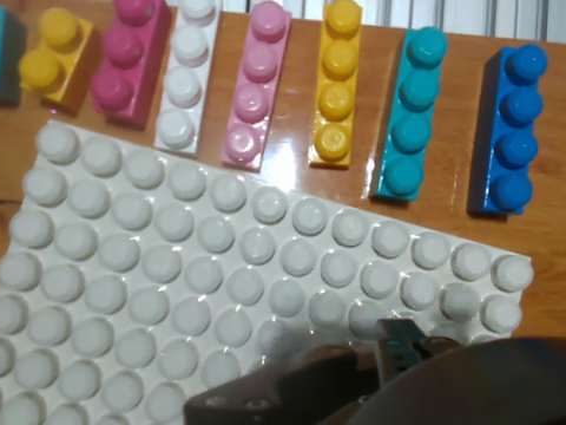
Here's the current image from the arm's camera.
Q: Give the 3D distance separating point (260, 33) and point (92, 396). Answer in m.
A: 0.294 m
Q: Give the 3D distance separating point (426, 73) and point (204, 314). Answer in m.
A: 0.237 m
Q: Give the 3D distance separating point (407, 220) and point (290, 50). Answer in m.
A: 0.169 m
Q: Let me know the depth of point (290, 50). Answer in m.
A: 0.439 m
